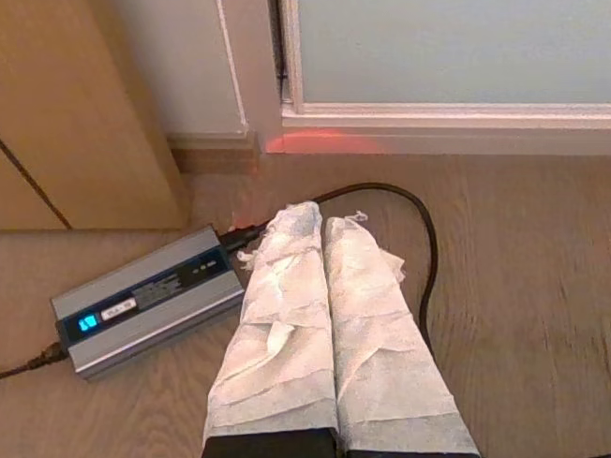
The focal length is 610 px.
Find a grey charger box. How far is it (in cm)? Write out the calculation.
Location: (146, 303)
Edge pixels: (62, 343), (230, 264)
Apparent span = sqrt((230 - 62)^2 + (343 - 264)^2) = 186 px
Physical span: about 22.6 cm
Depth = focal length * physical span / apparent span = 610 * 22.6 / 186 = 74.1 cm
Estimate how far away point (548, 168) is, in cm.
83.3
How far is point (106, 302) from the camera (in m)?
0.754
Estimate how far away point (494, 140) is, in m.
0.829
